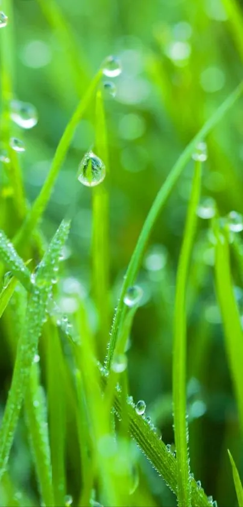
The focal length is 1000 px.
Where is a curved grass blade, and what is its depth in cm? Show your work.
Position in the image: (55, 167)
Opposite edges: (18, 248), (99, 70)
Size in pixels = sqrt((99 - 18)^2 + (248 - 70)^2) = 196 px
True size ≈ 2.2 cm
Distance = focal length * true size / size in pixels = 1000 * 2.2 / 196 = 11.2 cm
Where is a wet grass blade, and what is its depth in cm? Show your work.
Position in the image: (101, 229)
Opposite edges: (99, 90), (103, 353)
Size in pixels = sqrt((103 - 99)^2 + (353 - 90)^2) = 263 px
True size ≈ 3.2 cm
Distance = focal length * true size / size in pixels = 1000 * 3.2 / 263 = 12.2 cm
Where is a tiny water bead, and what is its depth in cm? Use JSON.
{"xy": [91, 170], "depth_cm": 10.9}
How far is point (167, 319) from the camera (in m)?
0.142
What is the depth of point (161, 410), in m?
0.127
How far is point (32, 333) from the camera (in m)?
0.096
